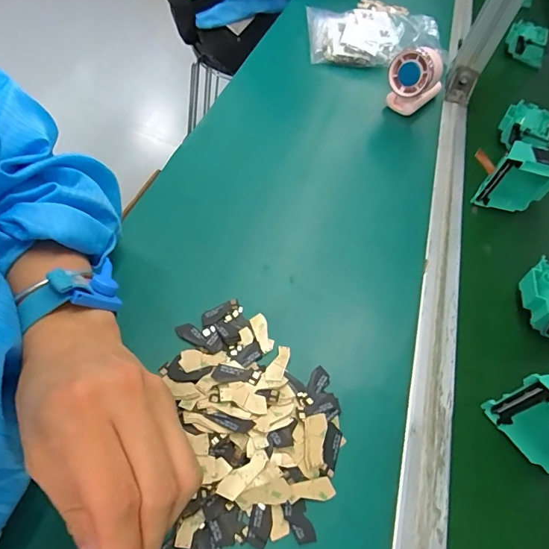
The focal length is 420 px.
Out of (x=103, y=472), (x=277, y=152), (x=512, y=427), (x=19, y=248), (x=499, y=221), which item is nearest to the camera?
(x=103, y=472)

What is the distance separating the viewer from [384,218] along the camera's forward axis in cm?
53.0

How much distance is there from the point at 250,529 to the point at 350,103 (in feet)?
1.893

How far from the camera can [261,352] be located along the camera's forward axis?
0.350 metres

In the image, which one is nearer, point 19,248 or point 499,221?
point 19,248

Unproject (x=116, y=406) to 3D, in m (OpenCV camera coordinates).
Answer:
(-0.066, 0.055, 0.175)

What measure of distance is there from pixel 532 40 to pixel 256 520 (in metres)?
0.910

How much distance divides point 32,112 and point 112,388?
9.58 inches

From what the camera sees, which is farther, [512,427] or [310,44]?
[310,44]

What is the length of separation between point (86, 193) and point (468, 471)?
0.385m

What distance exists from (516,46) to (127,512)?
37.85 inches

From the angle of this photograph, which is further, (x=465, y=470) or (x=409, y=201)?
(x=409, y=201)

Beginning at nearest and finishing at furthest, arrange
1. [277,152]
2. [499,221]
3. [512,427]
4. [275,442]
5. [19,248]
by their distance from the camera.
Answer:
[19,248], [275,442], [512,427], [499,221], [277,152]

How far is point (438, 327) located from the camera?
39.8 cm

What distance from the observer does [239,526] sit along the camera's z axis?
0.278 metres

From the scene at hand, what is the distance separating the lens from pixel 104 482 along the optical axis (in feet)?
0.523

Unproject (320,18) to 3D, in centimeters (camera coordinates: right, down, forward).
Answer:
(7.4, -41.6, 67.5)

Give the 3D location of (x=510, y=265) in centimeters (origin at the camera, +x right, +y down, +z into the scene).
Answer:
(26.7, -1.1, 47.6)

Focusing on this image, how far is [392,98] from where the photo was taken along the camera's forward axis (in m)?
0.591

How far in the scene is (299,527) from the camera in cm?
28.2

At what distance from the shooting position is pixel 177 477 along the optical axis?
0.180m

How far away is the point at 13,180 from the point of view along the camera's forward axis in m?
0.274

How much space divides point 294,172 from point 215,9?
1.836ft
